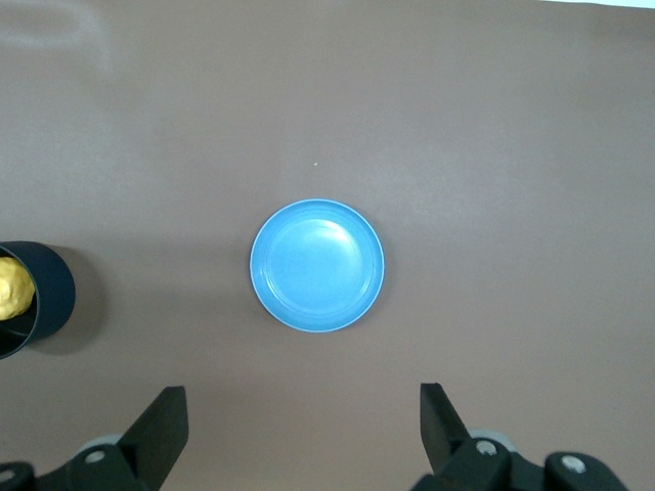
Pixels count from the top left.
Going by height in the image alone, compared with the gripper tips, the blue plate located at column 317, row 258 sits higher.
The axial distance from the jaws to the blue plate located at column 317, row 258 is 17.1 in.
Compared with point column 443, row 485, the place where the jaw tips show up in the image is higher.
